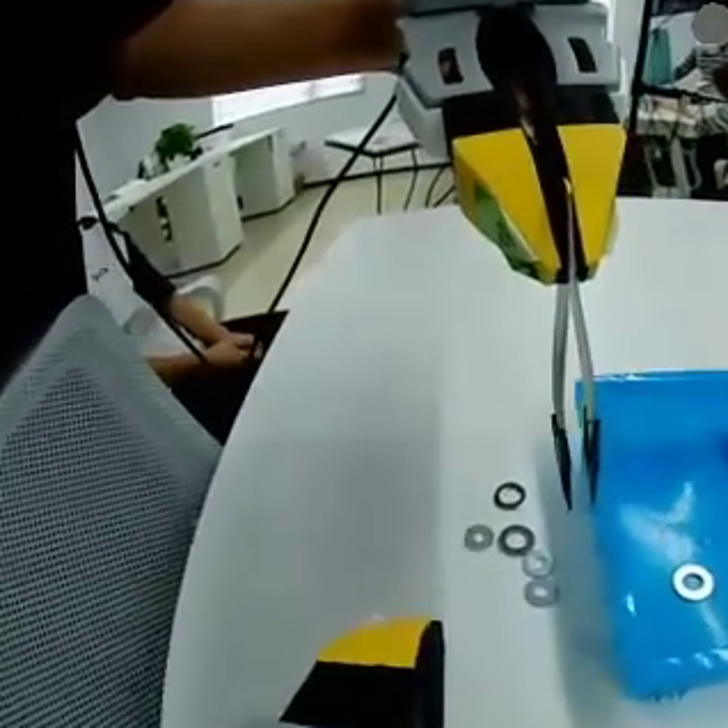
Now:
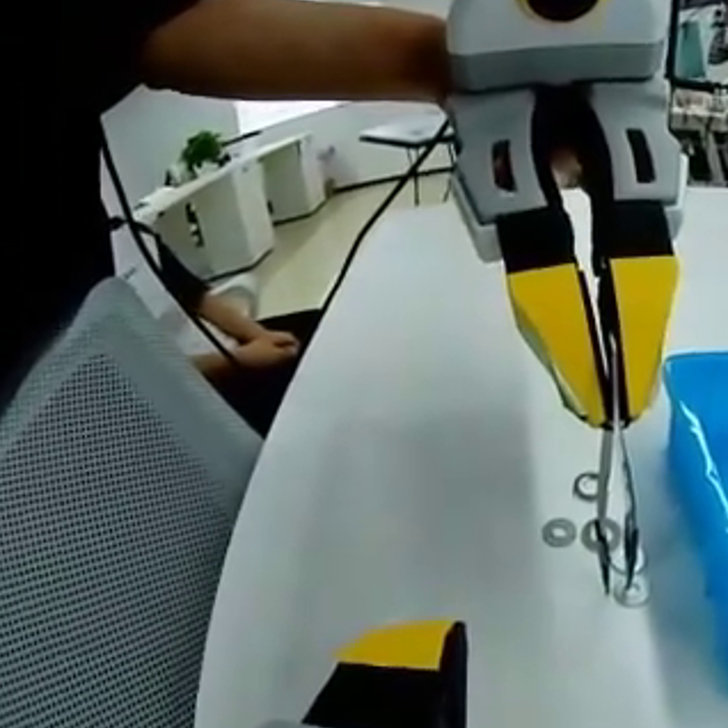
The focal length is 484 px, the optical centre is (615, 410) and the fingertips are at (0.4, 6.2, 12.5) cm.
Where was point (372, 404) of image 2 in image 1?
[321, 415]
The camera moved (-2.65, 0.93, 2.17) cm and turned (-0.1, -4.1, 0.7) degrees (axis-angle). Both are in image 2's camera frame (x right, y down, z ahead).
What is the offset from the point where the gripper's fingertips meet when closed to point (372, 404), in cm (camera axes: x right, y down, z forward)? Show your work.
Match in image 1: (321, 415)
Lens distortion: too large to triangulate
Estimated depth ≈ 29.6 cm
Right of the camera ≈ -16.3 cm
Down from the camera ≈ -0.4 cm
From the fingertips = (right, down, depth) - fingertips = (-16.3, -0.4, 29.6) - (0.4, 6.2, 12.5) = (-16.7, -6.6, 17.1) cm
Would the fingertips close on that exact spot? no
